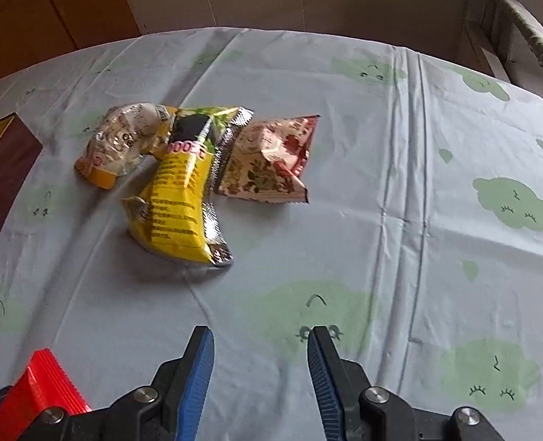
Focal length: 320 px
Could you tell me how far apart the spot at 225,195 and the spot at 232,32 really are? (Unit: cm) 24.9 cm
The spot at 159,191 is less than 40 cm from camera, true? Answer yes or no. Yes
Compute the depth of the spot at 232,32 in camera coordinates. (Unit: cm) 33.0 cm
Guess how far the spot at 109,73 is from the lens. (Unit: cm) 32.3 cm
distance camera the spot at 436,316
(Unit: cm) 14.6 cm
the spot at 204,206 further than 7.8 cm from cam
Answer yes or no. Yes
